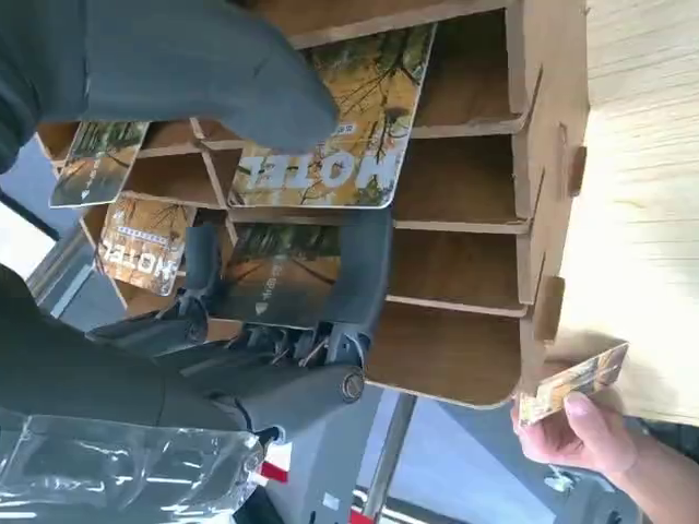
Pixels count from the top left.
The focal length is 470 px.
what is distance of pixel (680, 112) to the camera ~19.2 centimeters
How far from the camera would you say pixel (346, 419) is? ~140.6 centimeters
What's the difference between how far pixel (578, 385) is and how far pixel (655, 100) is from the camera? ~17.3 centimeters
